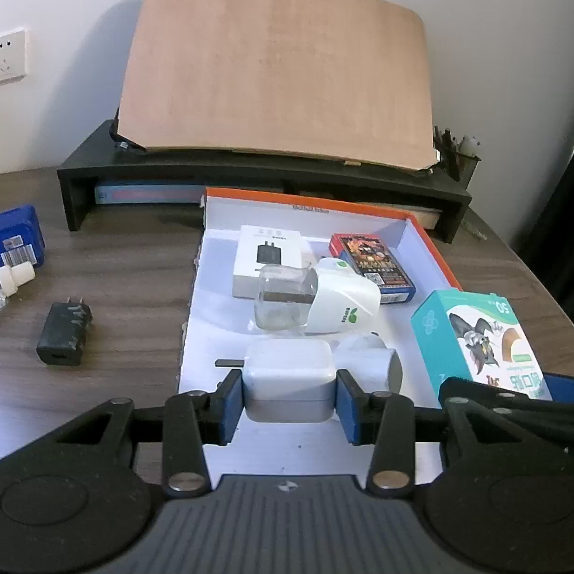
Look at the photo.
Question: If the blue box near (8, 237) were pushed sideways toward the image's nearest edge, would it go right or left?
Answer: Left

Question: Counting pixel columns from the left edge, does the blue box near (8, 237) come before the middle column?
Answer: Yes

